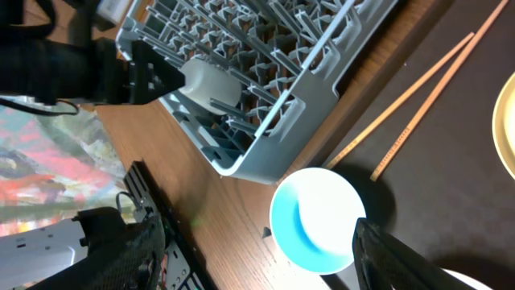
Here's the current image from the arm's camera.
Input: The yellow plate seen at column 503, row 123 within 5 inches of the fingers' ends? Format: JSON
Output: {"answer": false}
